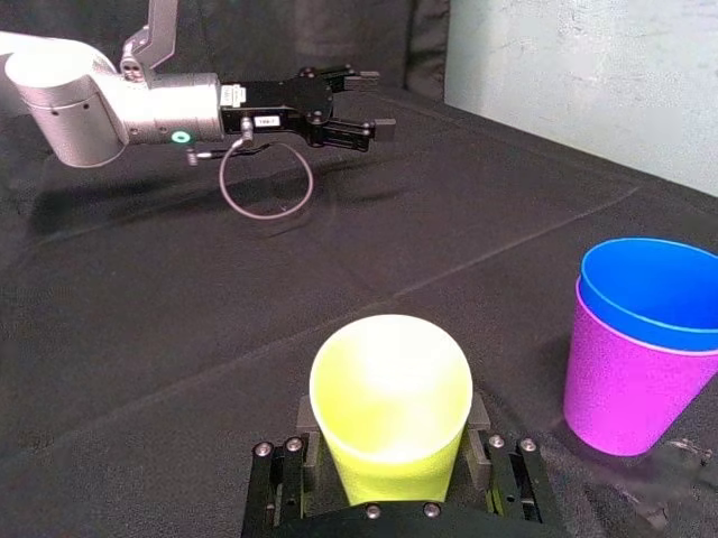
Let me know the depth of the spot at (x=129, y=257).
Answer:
About 40.0 centimetres
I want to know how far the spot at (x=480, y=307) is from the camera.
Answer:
About 31.2 centimetres
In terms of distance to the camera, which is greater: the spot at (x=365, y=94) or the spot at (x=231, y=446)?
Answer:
The spot at (x=365, y=94)
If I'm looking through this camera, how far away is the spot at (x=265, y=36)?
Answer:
About 73.7 centimetres
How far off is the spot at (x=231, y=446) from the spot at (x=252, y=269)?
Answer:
About 16.9 centimetres
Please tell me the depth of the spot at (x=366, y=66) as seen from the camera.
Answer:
About 83.7 centimetres
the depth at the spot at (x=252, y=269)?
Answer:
About 37.1 centimetres
